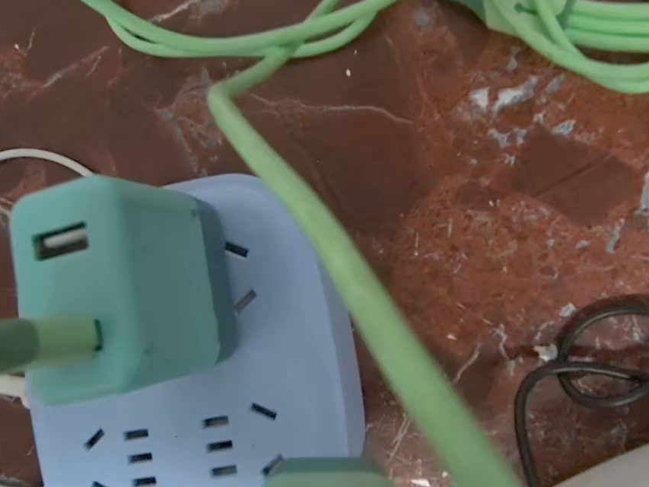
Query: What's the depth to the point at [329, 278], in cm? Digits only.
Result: 14.1
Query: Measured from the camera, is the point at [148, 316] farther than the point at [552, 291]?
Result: nope
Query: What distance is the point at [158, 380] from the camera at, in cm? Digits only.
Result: 10.6
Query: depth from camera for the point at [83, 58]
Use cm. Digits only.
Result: 19.5
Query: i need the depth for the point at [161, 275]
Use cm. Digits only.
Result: 10.9
